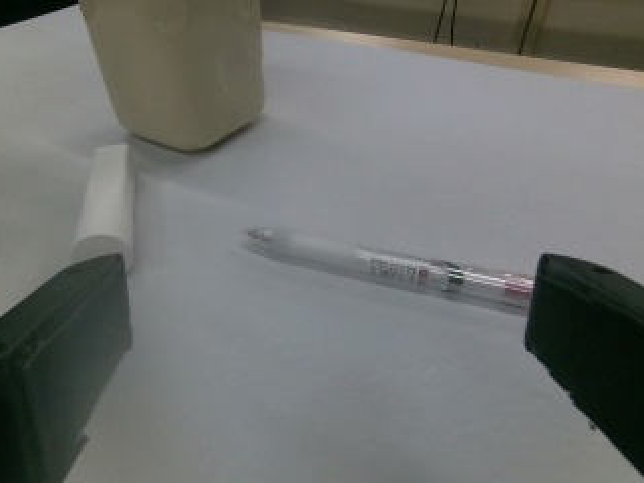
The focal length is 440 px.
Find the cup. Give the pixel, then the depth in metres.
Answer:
(172, 65), 0.223 metres

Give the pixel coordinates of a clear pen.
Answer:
[395,266]

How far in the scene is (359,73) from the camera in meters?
0.361

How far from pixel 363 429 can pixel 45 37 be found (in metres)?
0.531

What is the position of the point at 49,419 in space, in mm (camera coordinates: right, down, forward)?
(-39, 25, 59)

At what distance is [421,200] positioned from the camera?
0.752ft

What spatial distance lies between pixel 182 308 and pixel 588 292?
141 millimetres

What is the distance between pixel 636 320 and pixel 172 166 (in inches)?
9.32

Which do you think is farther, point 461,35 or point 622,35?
point 461,35

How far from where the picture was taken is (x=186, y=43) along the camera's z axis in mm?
218

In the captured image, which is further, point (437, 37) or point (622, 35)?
point (437, 37)

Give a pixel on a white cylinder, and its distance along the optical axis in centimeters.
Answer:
(105, 206), 18.6 centimeters

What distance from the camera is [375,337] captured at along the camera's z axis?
164 mm

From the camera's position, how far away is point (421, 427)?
138 millimetres

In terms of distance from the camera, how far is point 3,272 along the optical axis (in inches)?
7.28

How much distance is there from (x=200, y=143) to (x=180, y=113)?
0.071 ft

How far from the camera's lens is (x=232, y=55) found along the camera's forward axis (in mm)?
244

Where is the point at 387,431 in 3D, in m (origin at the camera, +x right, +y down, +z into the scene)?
(0.020, 0.059, 0.137)

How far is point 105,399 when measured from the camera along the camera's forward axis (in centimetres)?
14.1

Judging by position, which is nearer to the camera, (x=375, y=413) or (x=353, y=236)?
(x=375, y=413)
